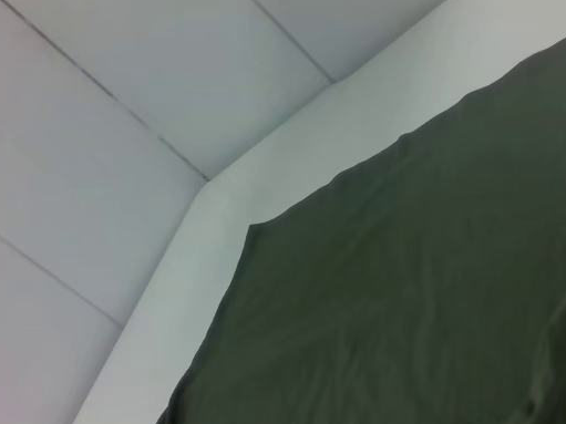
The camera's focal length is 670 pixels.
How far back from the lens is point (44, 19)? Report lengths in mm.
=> 1243
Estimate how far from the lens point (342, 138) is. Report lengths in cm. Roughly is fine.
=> 91
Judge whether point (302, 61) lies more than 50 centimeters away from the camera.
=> yes
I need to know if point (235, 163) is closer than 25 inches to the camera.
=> no
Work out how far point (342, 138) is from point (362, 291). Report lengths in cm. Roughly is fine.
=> 36
